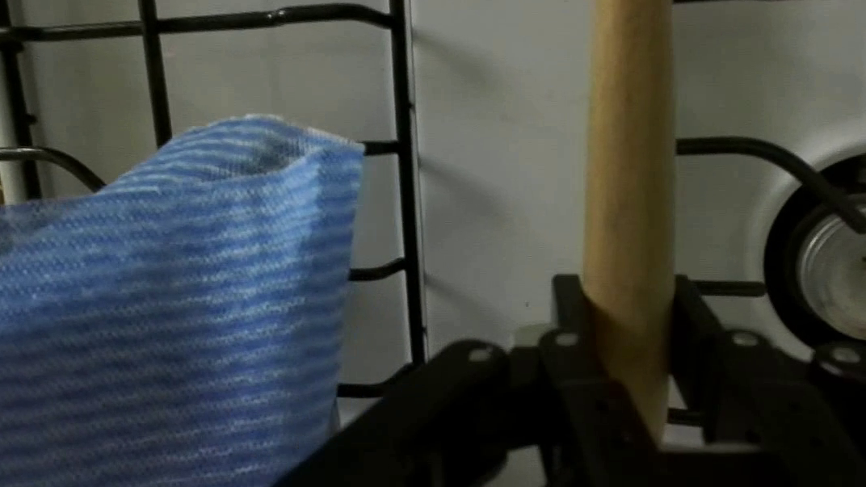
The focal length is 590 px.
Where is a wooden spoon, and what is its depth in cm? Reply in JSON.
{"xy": [631, 120], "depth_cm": 14.5}
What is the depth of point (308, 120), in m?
0.318
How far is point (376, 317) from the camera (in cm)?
31.9
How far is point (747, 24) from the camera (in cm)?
26.8
